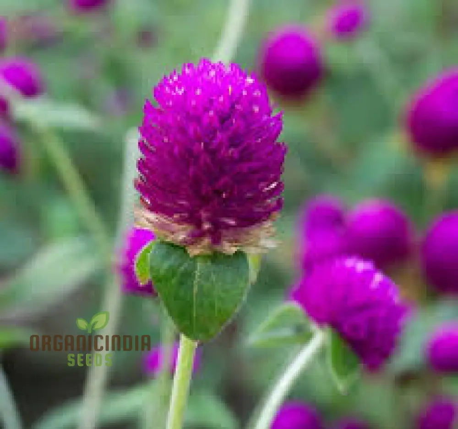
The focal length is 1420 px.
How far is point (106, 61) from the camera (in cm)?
46.1
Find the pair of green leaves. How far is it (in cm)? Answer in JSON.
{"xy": [197, 286], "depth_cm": 20.1}
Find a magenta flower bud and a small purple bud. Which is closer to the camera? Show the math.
Magenta flower bud: pixel (211, 161), depth: about 20.0 cm
Small purple bud: pixel (291, 62), depth: about 41.5 cm
Depths: 20.0 < 41.5
Answer: magenta flower bud
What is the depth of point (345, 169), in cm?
45.1
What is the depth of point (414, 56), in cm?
52.1
